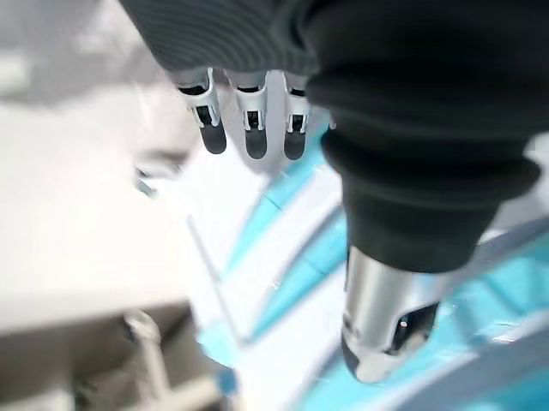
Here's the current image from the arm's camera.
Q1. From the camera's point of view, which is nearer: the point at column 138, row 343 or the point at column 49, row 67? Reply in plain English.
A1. The nearer one is the point at column 49, row 67.

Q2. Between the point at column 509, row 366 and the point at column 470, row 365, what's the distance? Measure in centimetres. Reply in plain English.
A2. Around 2cm.

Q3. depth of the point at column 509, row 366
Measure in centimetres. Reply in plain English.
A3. 17cm.

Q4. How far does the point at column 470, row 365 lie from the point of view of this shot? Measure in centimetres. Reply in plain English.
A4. I'd estimate 18cm.

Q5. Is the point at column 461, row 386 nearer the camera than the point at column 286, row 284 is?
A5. Yes

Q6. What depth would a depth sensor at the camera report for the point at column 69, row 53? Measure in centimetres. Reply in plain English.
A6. It's about 46cm away.

